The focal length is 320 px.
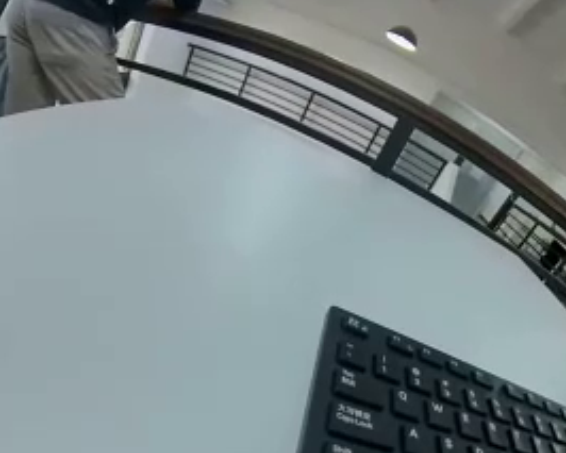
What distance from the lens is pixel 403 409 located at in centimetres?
10.1

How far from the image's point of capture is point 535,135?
3.79 meters

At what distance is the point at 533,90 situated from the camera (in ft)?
11.97

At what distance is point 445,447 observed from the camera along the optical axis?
87 millimetres

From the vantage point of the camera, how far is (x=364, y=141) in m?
5.15

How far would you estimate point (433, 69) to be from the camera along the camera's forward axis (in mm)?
4235

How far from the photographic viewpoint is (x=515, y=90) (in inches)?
148.57
